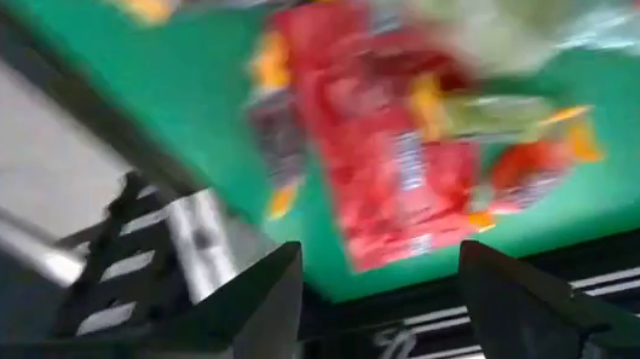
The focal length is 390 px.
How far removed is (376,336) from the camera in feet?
0.637

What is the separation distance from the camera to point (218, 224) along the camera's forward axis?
5.96 inches

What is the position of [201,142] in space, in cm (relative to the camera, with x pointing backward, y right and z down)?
(-13.5, -3.9, -1.2)

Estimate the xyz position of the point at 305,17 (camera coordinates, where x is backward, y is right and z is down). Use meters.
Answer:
(-0.102, -0.003, -0.041)

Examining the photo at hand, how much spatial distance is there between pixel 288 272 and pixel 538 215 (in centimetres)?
12.4

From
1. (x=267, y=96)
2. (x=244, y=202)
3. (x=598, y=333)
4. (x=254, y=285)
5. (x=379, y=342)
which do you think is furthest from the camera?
(x=379, y=342)

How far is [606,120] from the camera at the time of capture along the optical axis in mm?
122

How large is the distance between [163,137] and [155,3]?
0.045 m

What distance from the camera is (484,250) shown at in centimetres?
9.3

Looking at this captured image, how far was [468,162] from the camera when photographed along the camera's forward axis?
0.135 m

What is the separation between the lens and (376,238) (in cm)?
16.8

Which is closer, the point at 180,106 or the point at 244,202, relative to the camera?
the point at 180,106

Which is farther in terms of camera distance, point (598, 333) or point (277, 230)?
point (277, 230)

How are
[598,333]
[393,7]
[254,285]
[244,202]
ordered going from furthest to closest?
[244,202] > [393,7] > [254,285] > [598,333]

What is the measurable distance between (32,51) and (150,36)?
0.034 m

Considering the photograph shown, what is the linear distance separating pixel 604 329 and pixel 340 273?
0.468ft

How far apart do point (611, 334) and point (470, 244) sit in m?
0.044

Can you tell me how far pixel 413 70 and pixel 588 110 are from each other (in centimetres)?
6.1

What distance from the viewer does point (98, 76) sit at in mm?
118

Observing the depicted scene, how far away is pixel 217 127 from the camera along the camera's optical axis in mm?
130

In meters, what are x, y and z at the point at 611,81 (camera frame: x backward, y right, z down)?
(-0.112, 0.088, -0.030)

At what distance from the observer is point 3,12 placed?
10.7 cm

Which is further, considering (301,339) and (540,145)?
(301,339)
